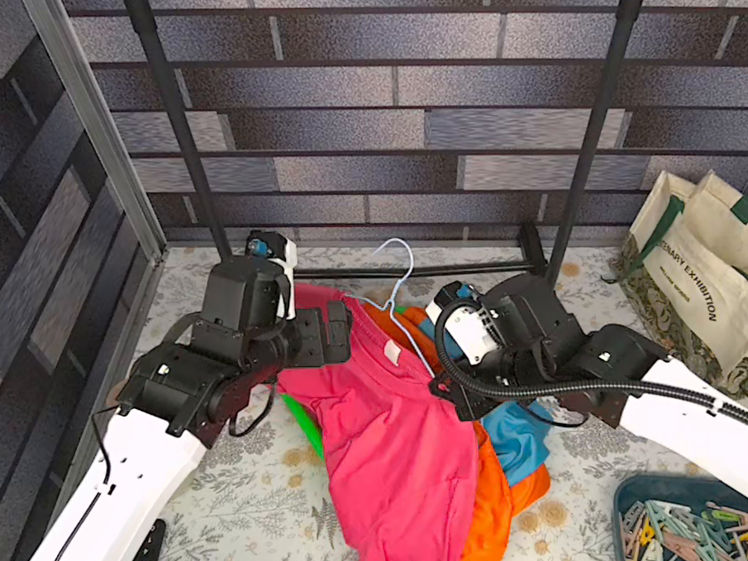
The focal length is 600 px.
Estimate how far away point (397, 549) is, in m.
0.753
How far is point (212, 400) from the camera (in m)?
0.478
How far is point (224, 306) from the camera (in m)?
0.513
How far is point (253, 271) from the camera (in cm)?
52.6
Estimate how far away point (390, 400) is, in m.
0.792
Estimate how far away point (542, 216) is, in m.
1.232
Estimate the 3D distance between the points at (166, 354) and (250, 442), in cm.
50.7
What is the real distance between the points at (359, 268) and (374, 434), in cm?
47.6
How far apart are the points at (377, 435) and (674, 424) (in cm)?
41.4
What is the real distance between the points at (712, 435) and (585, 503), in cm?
46.8
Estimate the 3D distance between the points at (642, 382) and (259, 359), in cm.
34.0
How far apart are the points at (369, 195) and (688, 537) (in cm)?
79.8
